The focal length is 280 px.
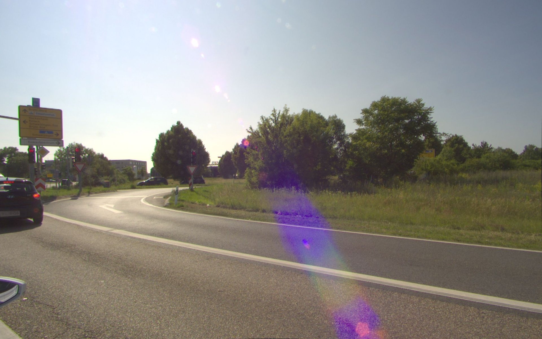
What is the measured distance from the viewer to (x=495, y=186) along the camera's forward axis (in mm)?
20269

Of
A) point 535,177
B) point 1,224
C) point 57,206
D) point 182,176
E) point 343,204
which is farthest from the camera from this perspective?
point 182,176

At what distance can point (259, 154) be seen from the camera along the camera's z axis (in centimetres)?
2274

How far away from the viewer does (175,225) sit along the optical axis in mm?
8715

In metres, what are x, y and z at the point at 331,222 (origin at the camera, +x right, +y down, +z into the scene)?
(2.01, 1.54, 9.28)

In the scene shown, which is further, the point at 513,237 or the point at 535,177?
the point at 535,177

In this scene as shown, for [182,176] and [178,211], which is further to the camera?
[182,176]

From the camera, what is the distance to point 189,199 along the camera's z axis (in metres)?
16.5

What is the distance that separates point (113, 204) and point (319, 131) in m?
15.1

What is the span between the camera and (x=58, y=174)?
193 ft

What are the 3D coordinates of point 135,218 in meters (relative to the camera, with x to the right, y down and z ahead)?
(-4.91, 1.54, 10.05)

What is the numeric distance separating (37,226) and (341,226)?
9.38 meters

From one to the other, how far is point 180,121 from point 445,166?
41253 millimetres

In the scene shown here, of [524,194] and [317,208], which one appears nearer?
[317,208]

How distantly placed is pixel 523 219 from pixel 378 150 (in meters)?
20.6

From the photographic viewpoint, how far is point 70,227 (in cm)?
828

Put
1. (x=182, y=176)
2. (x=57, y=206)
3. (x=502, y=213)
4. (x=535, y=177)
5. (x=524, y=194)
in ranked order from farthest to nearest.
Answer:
(x=182, y=176) > (x=535, y=177) > (x=524, y=194) > (x=57, y=206) > (x=502, y=213)

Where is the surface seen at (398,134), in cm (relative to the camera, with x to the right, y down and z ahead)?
(1291, -393, 2821)

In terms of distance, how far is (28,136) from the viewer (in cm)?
2032

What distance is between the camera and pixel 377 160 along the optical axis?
28.3m

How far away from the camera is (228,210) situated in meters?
12.8

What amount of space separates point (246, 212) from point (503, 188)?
16781mm

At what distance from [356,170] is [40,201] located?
81.0 feet
